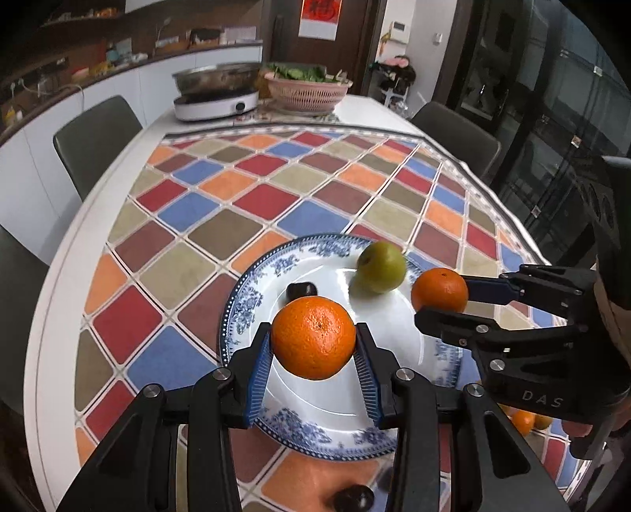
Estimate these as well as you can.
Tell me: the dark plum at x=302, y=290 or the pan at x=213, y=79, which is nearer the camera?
the dark plum

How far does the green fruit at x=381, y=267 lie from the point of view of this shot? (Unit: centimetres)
approximately 20.6 centimetres

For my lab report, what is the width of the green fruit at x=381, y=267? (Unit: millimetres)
approximately 45 millimetres

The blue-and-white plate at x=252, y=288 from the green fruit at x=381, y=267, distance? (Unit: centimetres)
approximately 11.6 centimetres

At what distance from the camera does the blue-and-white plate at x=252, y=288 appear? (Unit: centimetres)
approximately 21.4 centimetres

